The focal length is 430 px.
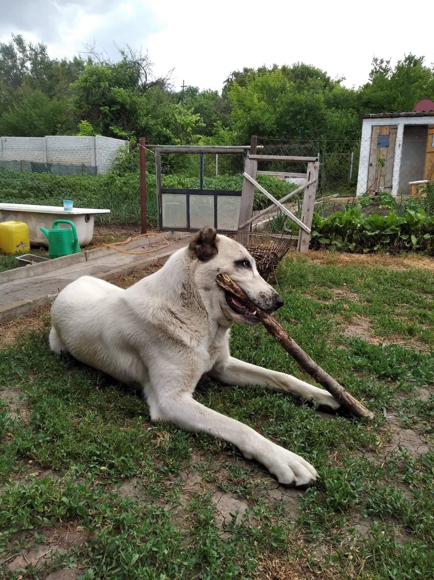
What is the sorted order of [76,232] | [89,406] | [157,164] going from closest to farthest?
[89,406] → [76,232] → [157,164]

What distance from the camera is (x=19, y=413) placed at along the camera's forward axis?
104 inches

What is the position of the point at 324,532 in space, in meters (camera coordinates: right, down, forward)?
(0.46, 1.04, 1.84)

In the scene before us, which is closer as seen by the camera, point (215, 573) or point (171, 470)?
point (215, 573)

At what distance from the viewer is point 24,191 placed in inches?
543

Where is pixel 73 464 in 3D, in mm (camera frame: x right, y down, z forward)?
(-744, 906, 2225)

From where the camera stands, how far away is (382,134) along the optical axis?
16656 millimetres

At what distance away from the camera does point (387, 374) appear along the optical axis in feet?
10.9

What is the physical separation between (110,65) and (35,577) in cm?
2574

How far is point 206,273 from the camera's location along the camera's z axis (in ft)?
9.16

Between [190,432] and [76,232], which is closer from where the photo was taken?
[190,432]

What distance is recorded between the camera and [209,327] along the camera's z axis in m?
2.79

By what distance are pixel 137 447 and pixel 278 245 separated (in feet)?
13.6

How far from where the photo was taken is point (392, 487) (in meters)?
2.07

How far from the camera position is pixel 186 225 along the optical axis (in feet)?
35.6

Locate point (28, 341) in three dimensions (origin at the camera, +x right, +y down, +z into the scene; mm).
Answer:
(-1687, 463, 3832)

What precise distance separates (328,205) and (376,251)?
4.40 meters

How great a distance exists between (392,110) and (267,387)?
96.1ft

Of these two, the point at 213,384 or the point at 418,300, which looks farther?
the point at 418,300

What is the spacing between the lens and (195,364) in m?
2.68

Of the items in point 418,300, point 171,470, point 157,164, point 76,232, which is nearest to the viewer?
point 171,470

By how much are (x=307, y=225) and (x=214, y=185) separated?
644 cm

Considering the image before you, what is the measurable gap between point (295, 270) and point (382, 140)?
12.9 metres
